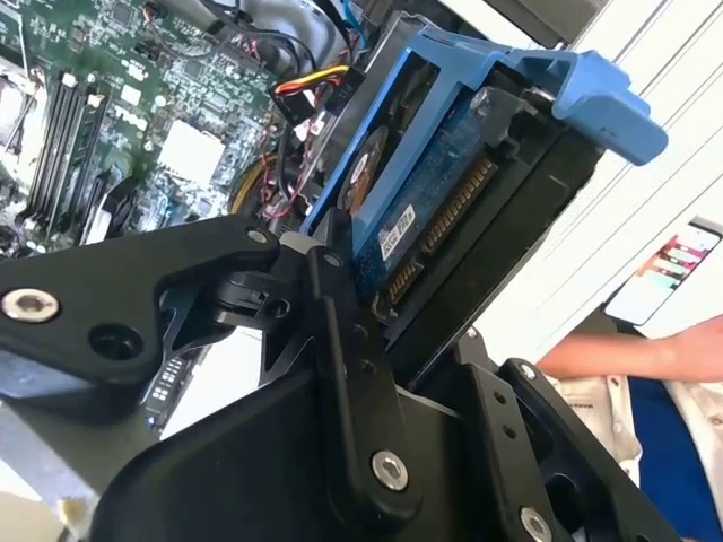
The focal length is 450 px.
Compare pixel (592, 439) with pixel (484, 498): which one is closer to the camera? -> pixel (484, 498)
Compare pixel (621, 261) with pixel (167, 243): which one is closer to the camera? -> pixel (167, 243)
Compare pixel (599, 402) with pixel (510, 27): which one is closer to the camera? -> pixel (510, 27)
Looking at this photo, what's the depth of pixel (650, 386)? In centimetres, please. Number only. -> 65.4
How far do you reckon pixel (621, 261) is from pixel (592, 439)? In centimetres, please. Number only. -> 44.0
